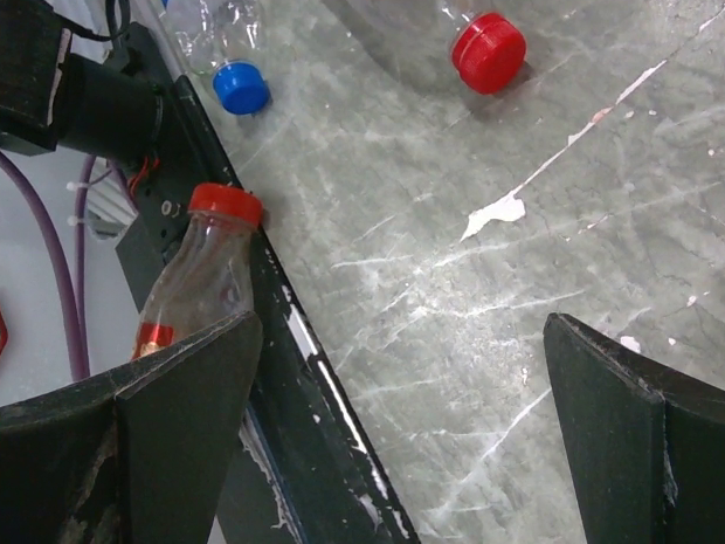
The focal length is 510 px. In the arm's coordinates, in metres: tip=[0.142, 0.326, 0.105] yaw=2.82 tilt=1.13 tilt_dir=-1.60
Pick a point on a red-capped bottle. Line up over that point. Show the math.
Red-capped bottle: at (200, 291)
Where the gripper would land: (517, 335)
Gap right in the picture ≈ -0.167 m
Gap up in the picture ≈ 0.024 m
Picture right, in the arm's axes = (cos(yaw), sin(yaw)) = (cos(2.82), sin(2.82)) = (-0.949, 0.316)
Picture up, in the arm's axes = (-sin(yaw), cos(yaw)) = (-0.316, -0.949)
Move = gap right × picture right + gap up × picture up = -0.167 × (-0.949, 0.316) + 0.024 × (-0.316, -0.949) = (0.151, -0.076) m
New position = tip + move = (0.142, 0.326) + (0.151, -0.076) = (0.293, 0.250) m
Distance to move = √(0.151² + (-0.076)²) = 0.169 m
Lined up before the move (within 0.02 m)? 0.169 ≥ 0.02, so no
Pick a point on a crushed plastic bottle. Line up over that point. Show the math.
Crushed plastic bottle: at (439, 16)
Where the gripper would land: (517, 335)
Gap right in the picture ≈ -0.036 m
Gap up in the picture ≈ 0.169 m
Picture right, in the arm's axes = (cos(yaw), sin(yaw)) = (cos(2.82), sin(2.82)) = (-0.949, 0.316)
Picture up, in the arm's axes = (-sin(yaw), cos(yaw)) = (-0.316, -0.949)
Move = gap right × picture right + gap up × picture up = -0.036 × (-0.949, 0.316) + 0.169 × (-0.316, -0.949) = (-0.019, -0.172) m
New position = tip + move = (0.142, 0.326) + (-0.019, -0.172) = (0.123, 0.154) m
Distance to move = √((-0.019)² + (-0.172)²) = 0.173 m
Lined up before the move (within 0.02 m)? 0.173 ≥ 0.02, so no
